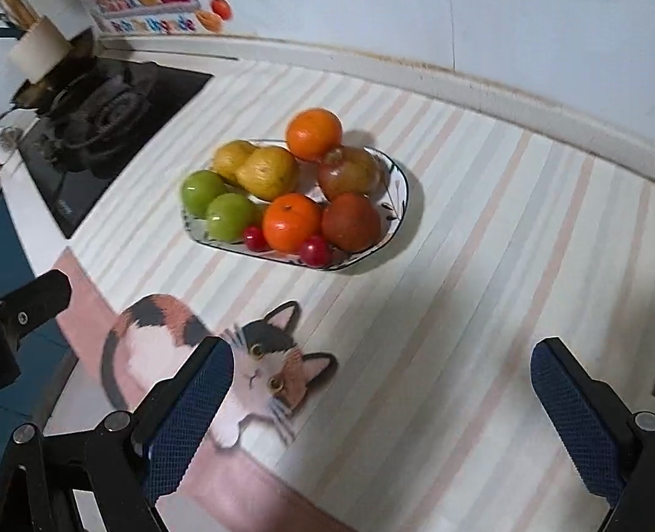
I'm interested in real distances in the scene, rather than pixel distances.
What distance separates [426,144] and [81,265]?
531 millimetres

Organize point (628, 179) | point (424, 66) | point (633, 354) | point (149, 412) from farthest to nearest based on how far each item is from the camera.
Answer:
point (424, 66) > point (628, 179) > point (633, 354) > point (149, 412)

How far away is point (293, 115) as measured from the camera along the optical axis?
1.703 feet

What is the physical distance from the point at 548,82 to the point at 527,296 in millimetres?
247

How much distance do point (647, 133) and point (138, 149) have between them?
29.83 inches

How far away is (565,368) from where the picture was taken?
8.8 cm

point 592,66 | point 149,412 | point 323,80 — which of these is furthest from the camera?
point 323,80

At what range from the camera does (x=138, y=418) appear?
81 millimetres

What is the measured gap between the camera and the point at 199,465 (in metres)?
0.330

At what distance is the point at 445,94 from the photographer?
1.467 feet

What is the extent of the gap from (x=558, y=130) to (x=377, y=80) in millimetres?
265

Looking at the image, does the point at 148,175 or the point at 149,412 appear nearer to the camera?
the point at 149,412

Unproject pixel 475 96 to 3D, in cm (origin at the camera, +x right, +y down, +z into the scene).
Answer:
(18.2, -21.3, 41.8)

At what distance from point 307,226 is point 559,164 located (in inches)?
11.74

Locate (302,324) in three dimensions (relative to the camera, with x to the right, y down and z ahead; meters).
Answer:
(-0.025, 0.058, 0.371)

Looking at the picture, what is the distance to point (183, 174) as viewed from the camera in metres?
0.525

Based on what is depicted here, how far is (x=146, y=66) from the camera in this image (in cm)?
66.5

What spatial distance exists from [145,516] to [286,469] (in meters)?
0.293

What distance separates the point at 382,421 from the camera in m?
0.310

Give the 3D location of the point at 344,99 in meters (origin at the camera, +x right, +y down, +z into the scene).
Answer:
(0.020, -0.237, 0.508)

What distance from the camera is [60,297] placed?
0.142 meters

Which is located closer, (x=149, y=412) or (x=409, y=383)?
(x=149, y=412)

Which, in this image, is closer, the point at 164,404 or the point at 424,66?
the point at 164,404
